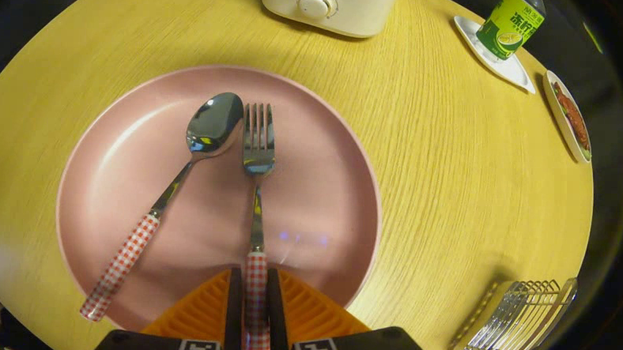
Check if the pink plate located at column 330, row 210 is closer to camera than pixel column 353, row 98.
Yep.
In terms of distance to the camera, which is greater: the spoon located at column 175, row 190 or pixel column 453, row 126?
Pixel column 453, row 126 lies farther out.
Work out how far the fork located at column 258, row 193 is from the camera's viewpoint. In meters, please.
Depth: 0.153 m.
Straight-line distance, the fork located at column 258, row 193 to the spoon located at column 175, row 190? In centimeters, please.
Straight line: 5.2 cm.
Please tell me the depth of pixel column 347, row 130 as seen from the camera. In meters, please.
Depth: 0.160 m.
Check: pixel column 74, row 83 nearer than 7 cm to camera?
Nope.
